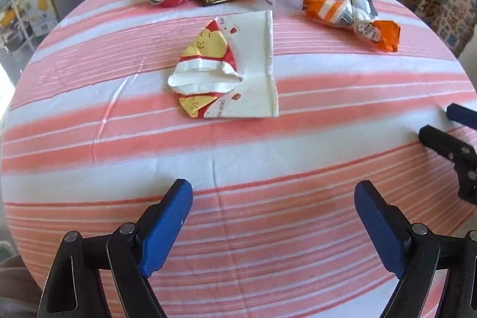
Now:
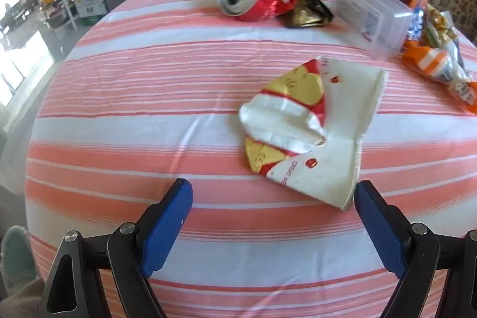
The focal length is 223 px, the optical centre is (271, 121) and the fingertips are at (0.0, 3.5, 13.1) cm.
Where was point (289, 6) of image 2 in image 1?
out of view
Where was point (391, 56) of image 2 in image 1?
[295, 14]
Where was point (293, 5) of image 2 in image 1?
out of view
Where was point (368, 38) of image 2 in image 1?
[270, 2]
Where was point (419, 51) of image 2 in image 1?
[317, 3]
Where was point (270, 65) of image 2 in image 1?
[184, 34]
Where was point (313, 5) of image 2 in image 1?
out of view
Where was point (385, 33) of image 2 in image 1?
out of view
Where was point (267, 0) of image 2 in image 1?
out of view
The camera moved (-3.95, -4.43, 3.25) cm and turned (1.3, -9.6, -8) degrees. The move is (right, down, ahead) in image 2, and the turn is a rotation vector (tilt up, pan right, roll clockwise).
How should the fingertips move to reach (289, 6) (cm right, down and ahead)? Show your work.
Same point in image 1: out of view, so can't triangulate
Depth by eye ~ 20.2 cm
Right of the camera ~ 1.7 cm
Down from the camera ~ -11.5 cm
From the fingertips = (right, down, depth) - fingertips = (1.7, -11.5, 20.2) - (0.0, 3.5, 13.1) = (1.7, -15.0, 7.1) cm
Between the fingers? no
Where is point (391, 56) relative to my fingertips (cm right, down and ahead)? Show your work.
Same point in image 1: (295, 14)
Lens distortion: too large to triangulate
Depth by eye ~ 20.0 cm
Right of the camera ~ 12.4 cm
Down from the camera ~ -6.7 cm
From the fingertips = (right, down, depth) - fingertips = (12.4, -6.7, 20.0) - (0.0, 3.5, 13.1) = (12.4, -10.2, 6.9) cm
Between the fingers? no
